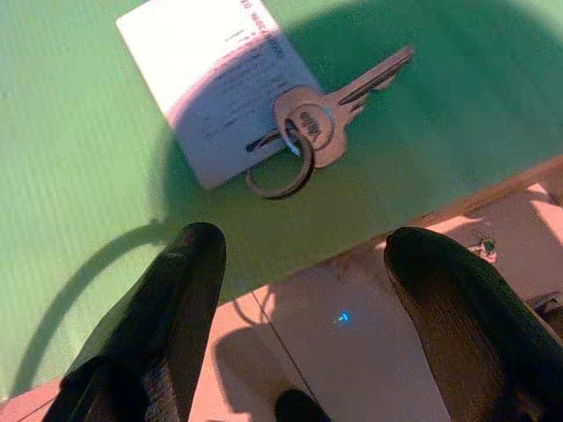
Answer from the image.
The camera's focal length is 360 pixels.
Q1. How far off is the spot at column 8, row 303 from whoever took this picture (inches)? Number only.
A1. 5.7

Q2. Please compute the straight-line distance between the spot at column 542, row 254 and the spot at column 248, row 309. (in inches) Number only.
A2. 19.5

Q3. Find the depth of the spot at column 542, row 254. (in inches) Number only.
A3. 22.6

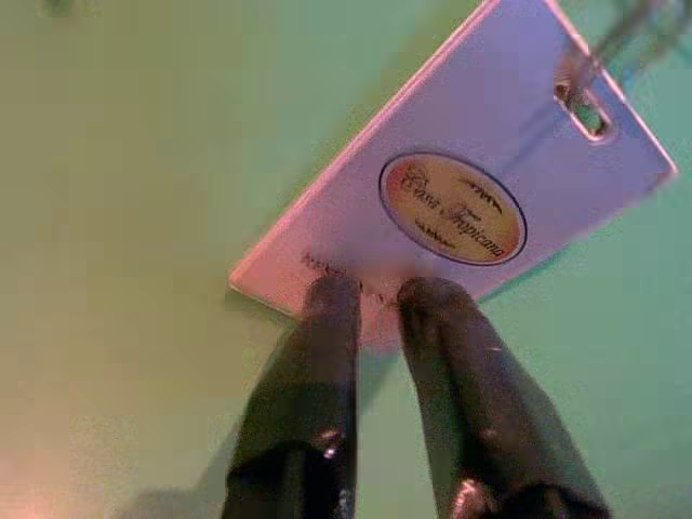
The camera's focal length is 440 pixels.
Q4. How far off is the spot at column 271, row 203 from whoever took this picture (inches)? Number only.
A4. 4.3

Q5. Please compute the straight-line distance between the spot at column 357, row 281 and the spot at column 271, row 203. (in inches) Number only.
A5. 1.1

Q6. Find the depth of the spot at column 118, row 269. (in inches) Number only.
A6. 4.0

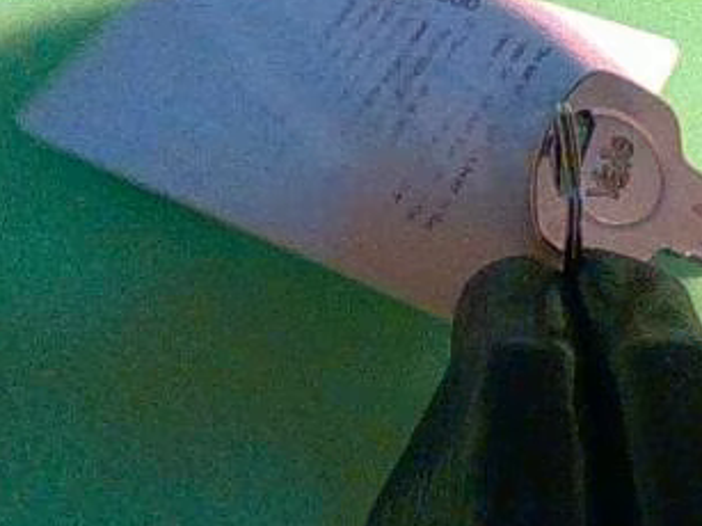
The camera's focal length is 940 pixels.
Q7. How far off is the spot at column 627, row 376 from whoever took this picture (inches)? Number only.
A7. 2.8

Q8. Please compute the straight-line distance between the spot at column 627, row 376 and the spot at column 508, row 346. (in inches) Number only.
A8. 0.4

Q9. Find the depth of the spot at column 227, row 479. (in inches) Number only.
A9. 4.3

